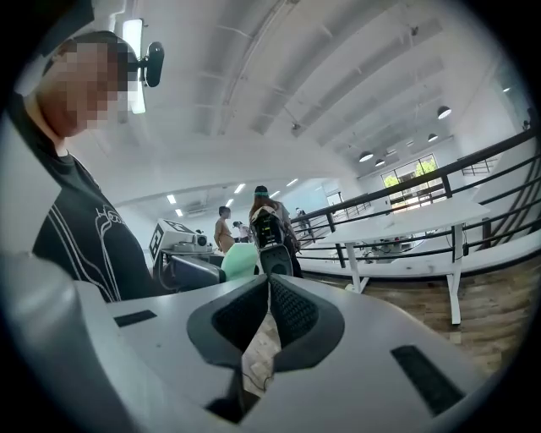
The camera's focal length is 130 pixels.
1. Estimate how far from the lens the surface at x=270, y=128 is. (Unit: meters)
In camera coordinates, the surface at x=270, y=128 has a depth of 3.465 m.
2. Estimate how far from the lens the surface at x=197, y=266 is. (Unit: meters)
In camera coordinates, the surface at x=197, y=266 has a depth of 0.139 m.
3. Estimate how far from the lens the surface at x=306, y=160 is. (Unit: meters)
In camera coordinates, the surface at x=306, y=160 has a depth of 4.516 m.
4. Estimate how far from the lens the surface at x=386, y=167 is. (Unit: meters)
In camera coordinates, the surface at x=386, y=167 has a depth of 5.829 m.
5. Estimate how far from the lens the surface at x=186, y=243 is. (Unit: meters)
In camera coordinates, the surface at x=186, y=243 has a depth of 0.197 m.
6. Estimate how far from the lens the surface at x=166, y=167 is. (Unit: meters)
In camera coordinates, the surface at x=166, y=167 has a depth of 2.094 m.
